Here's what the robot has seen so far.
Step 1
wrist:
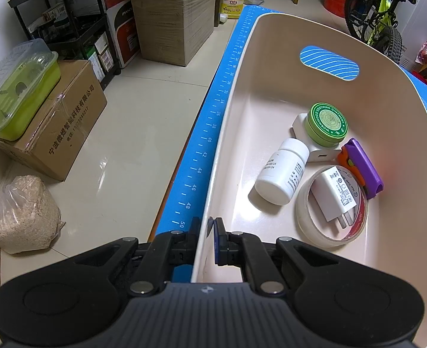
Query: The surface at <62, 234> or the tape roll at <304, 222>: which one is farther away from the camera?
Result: surface at <62, 234>
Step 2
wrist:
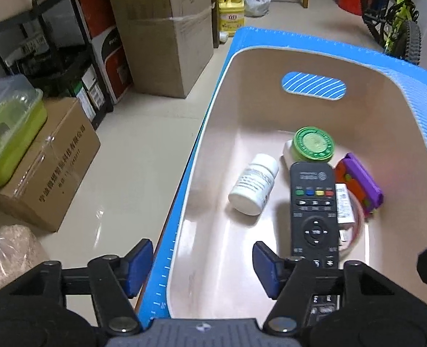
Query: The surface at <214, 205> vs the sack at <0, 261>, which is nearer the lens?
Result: surface at <214, 205>
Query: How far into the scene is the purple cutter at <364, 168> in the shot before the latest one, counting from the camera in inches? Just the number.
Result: 8.1
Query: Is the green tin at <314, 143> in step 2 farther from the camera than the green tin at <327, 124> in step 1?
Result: yep
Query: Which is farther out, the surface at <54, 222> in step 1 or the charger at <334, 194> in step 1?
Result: surface at <54, 222> in step 1
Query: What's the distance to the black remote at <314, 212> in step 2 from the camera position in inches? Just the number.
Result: 9.3
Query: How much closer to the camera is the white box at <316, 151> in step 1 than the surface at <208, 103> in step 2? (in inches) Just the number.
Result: 33.2
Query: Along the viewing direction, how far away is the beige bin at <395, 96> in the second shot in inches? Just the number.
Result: 9.5
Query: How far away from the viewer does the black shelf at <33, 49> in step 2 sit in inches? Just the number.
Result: 29.4
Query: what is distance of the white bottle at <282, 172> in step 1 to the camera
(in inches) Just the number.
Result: 7.6
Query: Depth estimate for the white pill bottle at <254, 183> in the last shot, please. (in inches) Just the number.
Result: 10.7
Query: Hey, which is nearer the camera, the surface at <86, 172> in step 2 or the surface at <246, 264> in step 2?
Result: surface at <246, 264> in step 2
